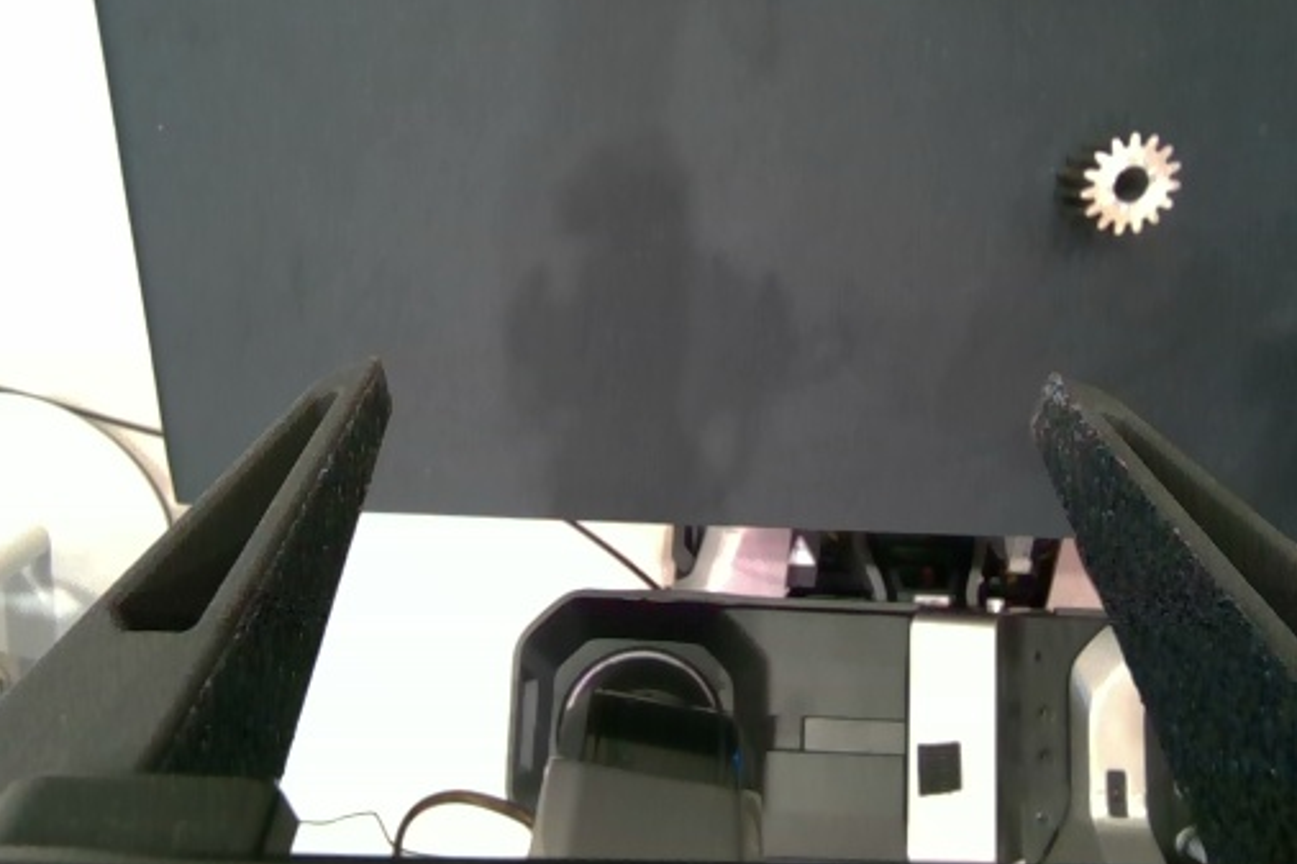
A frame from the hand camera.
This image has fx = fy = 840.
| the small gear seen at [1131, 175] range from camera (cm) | 36.0 |
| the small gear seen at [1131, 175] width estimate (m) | 0.042 |
